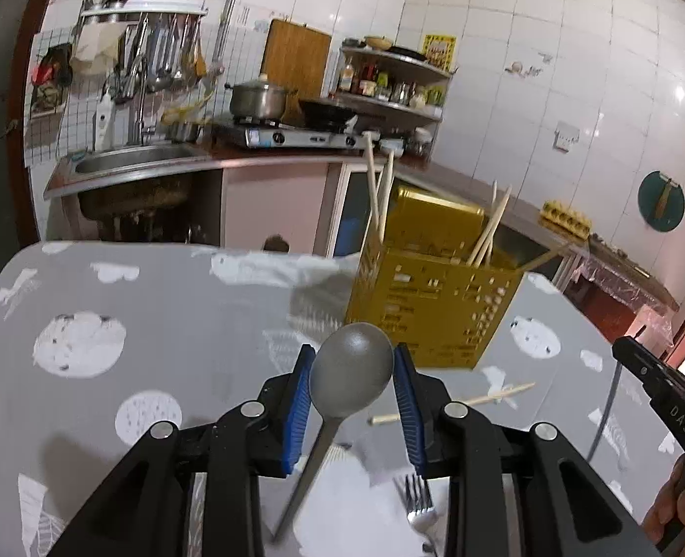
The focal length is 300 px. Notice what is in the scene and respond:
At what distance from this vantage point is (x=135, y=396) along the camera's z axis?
20.4cm

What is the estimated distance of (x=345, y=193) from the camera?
1.453m

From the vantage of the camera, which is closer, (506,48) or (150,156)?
(150,156)

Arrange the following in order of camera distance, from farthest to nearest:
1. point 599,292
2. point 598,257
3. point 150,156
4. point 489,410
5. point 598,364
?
point 599,292, point 598,257, point 150,156, point 598,364, point 489,410

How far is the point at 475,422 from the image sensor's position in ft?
0.215

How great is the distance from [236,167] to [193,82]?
59.8 centimetres

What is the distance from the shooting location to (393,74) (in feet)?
5.588

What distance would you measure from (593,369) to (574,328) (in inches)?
4.52

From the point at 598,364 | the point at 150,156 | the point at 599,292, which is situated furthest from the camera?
the point at 599,292

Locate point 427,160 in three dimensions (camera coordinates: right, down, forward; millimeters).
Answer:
(576, -810, 1920)

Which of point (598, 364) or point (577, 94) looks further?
point (577, 94)

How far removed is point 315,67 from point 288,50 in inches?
8.79

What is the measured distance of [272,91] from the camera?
1059 mm

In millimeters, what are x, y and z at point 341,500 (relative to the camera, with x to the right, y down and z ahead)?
(-2, 163, 181)

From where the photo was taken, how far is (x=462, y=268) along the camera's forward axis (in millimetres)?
253

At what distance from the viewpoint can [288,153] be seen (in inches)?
44.18

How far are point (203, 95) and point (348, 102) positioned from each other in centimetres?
94.2

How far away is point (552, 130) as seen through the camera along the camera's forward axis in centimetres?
131.6

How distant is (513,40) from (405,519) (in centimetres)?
222.8

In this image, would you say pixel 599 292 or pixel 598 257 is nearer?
pixel 598 257

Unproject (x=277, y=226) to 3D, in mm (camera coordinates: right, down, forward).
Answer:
(-289, -231, 1315)

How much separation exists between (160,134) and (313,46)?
3.285 feet

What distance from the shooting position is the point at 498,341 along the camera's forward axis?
0.377 m
